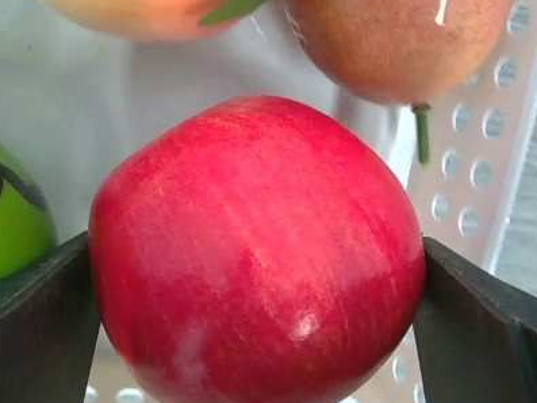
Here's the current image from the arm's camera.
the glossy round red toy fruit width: 7.1 centimeters
